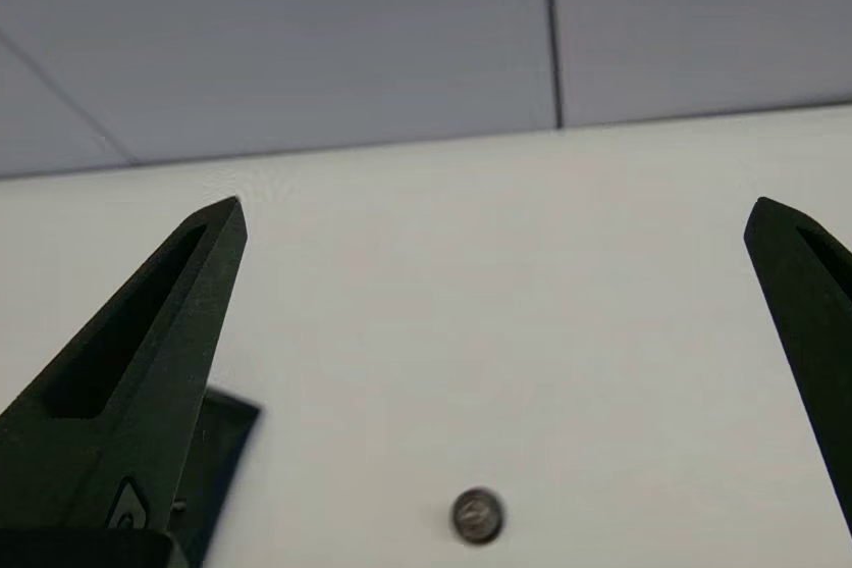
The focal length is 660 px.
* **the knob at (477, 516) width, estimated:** 0.033 meters.
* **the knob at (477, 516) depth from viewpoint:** 0.421 meters.
